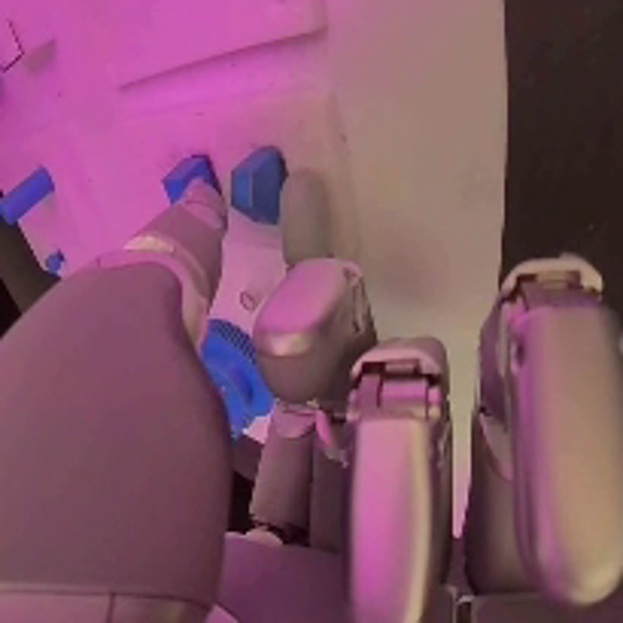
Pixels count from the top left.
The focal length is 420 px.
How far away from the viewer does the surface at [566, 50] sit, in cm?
8.7 cm

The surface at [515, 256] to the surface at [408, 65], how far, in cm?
5.7 cm

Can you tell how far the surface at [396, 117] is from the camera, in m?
0.118 m

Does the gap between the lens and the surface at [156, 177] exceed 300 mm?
nope

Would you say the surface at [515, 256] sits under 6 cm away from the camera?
nope

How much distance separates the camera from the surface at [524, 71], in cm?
9.5 cm

